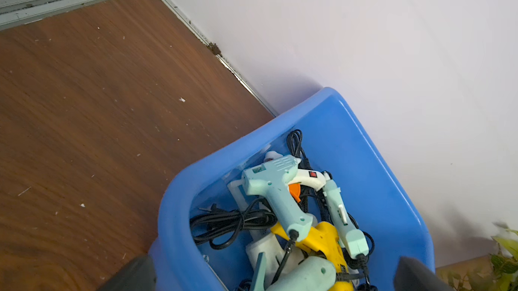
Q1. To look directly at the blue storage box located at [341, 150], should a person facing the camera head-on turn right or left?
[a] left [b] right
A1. [a]

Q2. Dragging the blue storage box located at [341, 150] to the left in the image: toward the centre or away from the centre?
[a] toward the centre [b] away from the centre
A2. [a]

